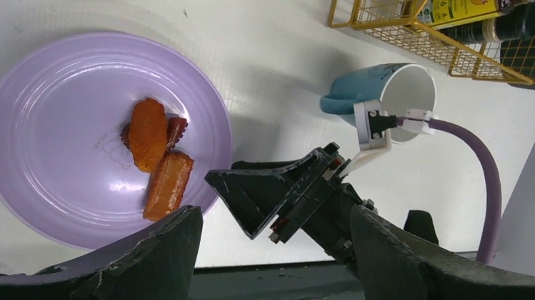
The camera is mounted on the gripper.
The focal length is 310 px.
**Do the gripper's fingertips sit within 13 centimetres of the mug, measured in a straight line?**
no

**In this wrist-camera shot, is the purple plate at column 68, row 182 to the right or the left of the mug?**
left

